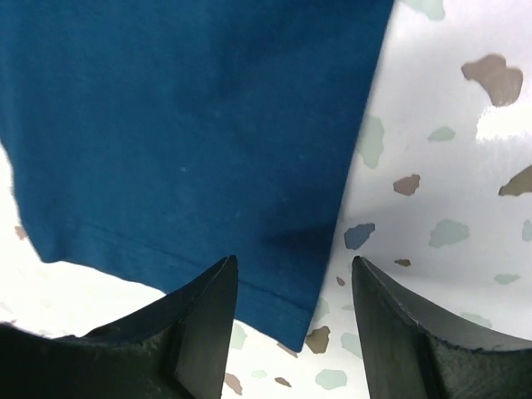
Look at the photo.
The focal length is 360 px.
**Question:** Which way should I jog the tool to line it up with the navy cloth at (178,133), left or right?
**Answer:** left

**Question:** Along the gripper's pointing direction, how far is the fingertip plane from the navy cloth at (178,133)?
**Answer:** approx. 1.7 in

